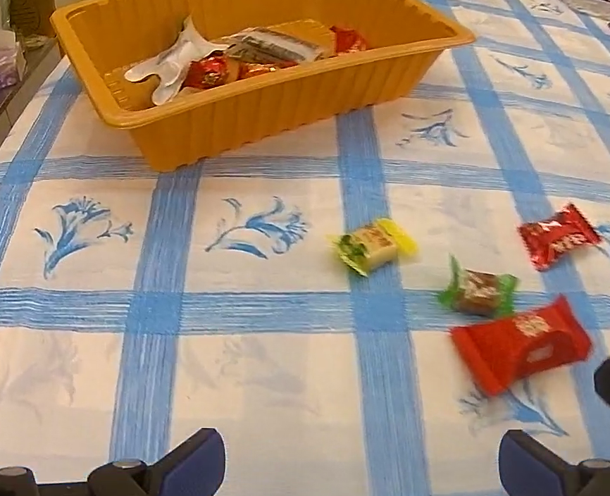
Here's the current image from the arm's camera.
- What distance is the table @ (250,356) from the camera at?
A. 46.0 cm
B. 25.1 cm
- B. 25.1 cm
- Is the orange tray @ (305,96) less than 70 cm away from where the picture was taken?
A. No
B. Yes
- B. Yes
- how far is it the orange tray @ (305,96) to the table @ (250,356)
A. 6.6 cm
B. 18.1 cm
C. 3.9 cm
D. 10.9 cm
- B. 18.1 cm
